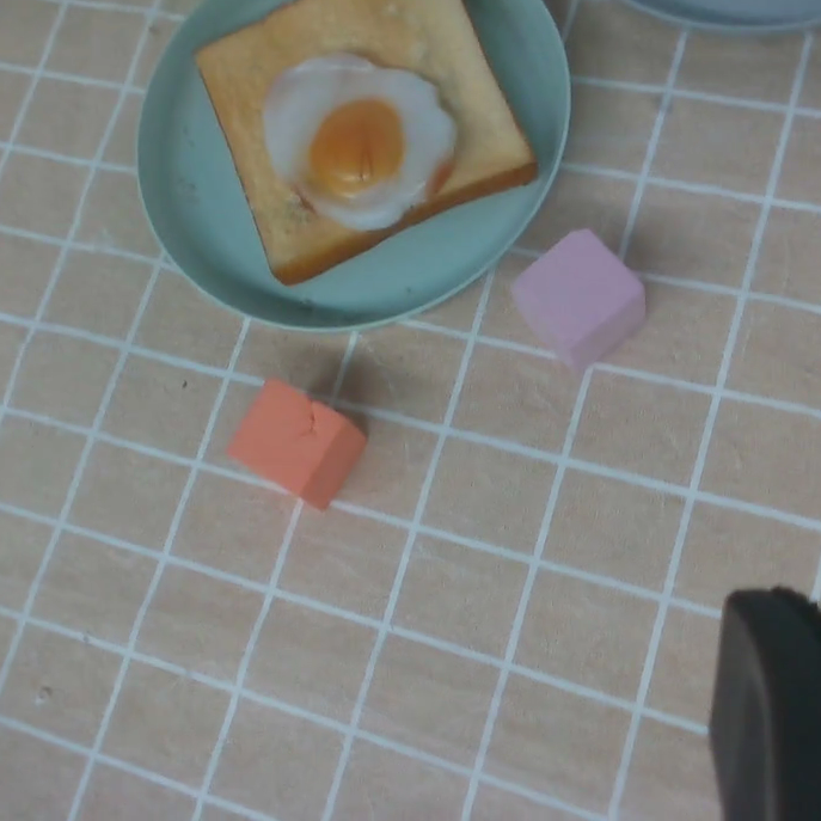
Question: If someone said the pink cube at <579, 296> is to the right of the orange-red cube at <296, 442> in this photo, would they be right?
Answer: yes

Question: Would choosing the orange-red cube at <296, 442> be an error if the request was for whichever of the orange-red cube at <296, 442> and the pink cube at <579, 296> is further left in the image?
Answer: no

